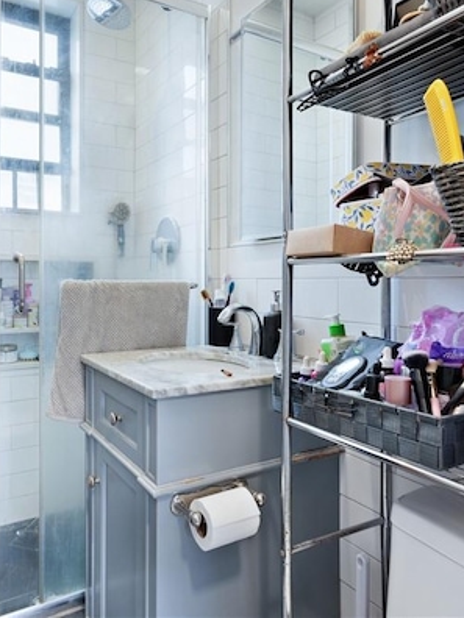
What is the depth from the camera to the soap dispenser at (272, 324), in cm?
140.3
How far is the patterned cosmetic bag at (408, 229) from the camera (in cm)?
70.6
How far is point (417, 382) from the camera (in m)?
0.715
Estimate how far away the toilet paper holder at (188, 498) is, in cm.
104.5
